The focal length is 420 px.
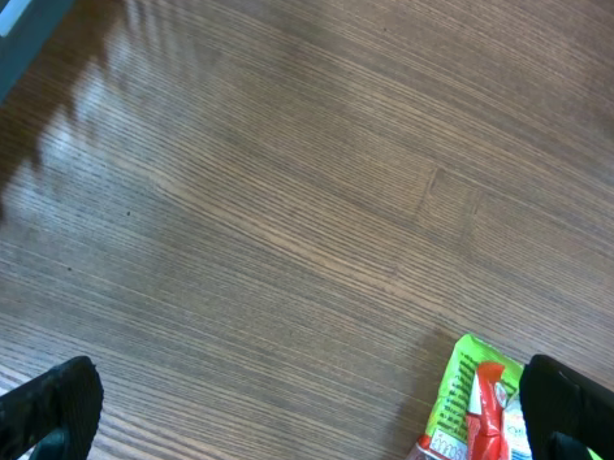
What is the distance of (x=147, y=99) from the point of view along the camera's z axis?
262mm

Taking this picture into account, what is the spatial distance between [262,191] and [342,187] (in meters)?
0.05

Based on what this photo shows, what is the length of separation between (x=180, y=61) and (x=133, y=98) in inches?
1.48

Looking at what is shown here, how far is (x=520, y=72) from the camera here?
1.017 ft

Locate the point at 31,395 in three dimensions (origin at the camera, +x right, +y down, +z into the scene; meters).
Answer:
(-0.050, 0.030, 0.076)

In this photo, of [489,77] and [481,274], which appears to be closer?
[481,274]

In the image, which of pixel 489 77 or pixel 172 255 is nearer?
pixel 172 255

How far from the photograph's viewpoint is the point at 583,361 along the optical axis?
289 mm

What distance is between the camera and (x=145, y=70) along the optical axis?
0.26 m

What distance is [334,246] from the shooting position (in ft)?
0.89

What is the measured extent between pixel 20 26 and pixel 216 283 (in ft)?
0.56

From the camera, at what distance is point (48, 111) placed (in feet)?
0.82

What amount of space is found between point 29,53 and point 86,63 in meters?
0.03

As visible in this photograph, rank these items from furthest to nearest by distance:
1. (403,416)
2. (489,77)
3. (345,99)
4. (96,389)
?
1. (489,77)
2. (345,99)
3. (403,416)
4. (96,389)

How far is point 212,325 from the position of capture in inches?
9.90

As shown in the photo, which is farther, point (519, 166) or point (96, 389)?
point (519, 166)

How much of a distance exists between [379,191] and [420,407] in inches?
5.56

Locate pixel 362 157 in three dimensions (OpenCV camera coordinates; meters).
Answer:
(0.037, -0.048, 0.280)

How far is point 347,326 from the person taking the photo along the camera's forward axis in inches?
10.42

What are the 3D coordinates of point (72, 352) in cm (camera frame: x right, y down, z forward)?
(-13.2, 6.9, 23.7)

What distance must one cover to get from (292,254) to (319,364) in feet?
0.23

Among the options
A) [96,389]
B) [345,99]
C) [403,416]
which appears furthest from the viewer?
[345,99]

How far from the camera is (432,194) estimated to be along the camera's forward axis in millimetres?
286
